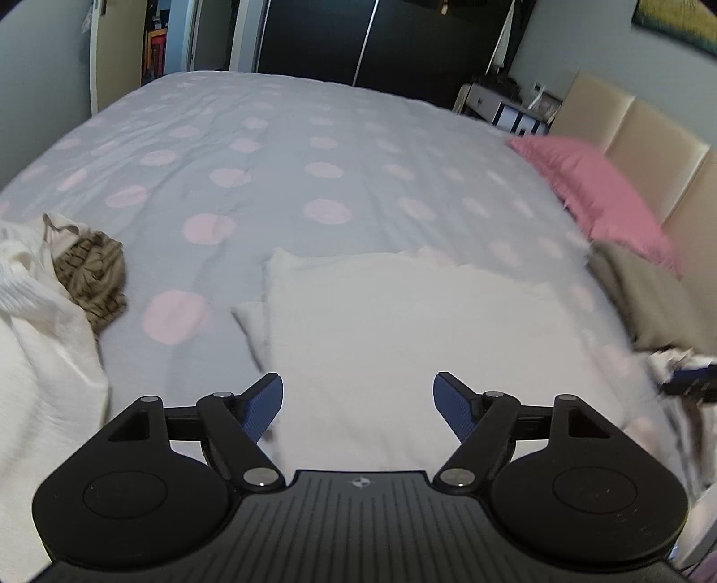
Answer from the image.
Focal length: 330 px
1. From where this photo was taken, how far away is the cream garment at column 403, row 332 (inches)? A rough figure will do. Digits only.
15
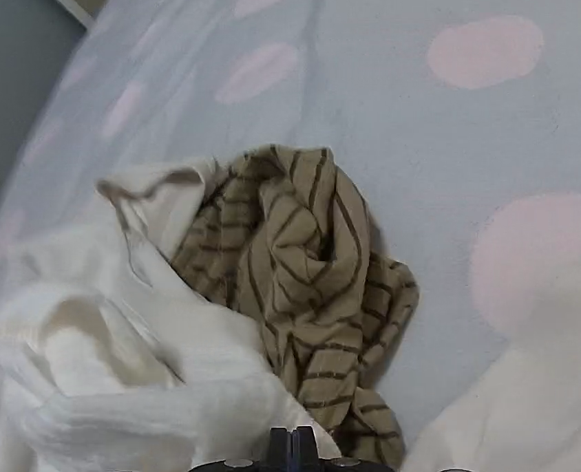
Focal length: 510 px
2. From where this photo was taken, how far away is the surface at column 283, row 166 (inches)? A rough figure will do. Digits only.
9
